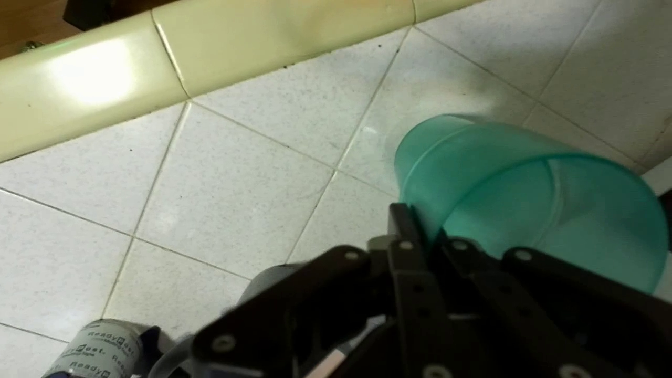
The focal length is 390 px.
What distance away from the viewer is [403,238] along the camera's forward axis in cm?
13.5

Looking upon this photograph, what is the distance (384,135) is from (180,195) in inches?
5.89

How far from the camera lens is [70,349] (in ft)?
0.887

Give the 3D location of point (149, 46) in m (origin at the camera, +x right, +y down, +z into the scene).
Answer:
(-0.114, -0.087, 0.233)

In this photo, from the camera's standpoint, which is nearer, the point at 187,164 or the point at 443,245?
the point at 443,245

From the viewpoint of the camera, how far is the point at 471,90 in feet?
0.885

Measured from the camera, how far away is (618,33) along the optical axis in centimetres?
26.9

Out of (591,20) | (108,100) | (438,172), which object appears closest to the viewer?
(438,172)

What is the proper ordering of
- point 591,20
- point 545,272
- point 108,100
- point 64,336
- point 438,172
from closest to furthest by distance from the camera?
point 545,272
point 438,172
point 108,100
point 591,20
point 64,336

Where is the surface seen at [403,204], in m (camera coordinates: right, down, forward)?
(0.028, 0.006, 0.165)

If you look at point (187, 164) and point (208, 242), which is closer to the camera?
point (187, 164)

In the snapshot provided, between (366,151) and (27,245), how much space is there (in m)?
0.247

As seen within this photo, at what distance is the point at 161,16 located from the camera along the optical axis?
0.229 metres

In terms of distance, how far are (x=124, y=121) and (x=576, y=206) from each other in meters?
0.263

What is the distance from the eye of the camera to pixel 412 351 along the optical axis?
0.243 ft

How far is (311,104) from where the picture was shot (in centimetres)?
26.0

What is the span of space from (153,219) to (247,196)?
0.225 ft

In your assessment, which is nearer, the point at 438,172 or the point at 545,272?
the point at 545,272

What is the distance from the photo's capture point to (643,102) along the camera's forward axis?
0.950 feet

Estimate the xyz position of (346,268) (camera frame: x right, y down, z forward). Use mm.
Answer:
(2, 23, 113)

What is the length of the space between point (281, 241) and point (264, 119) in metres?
0.093

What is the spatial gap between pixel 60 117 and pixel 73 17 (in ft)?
2.854

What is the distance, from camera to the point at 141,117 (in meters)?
0.250
